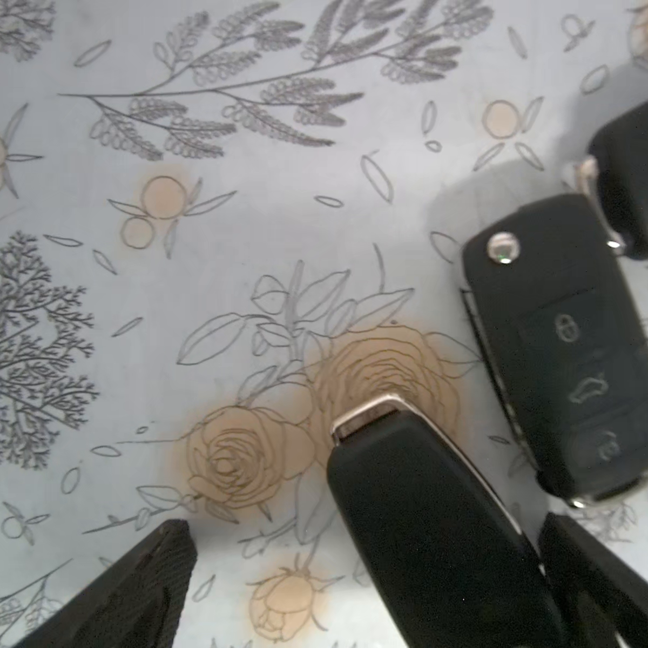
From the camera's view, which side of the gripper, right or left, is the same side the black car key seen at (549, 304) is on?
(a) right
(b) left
a

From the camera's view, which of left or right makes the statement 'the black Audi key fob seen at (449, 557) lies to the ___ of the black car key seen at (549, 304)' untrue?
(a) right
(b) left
a

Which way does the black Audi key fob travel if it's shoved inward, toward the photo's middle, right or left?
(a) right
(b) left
b

